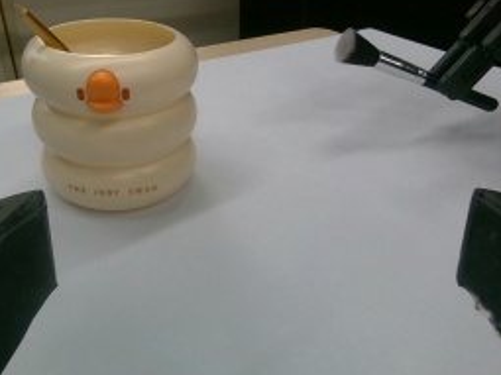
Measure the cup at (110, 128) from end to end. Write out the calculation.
Physical size ≈ 12.8 cm
Endpoints: (110, 18), (110, 209)
Size in pixels = 209 − 18 = 191 px
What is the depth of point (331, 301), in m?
0.217
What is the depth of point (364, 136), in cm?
36.7
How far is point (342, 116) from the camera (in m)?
0.397
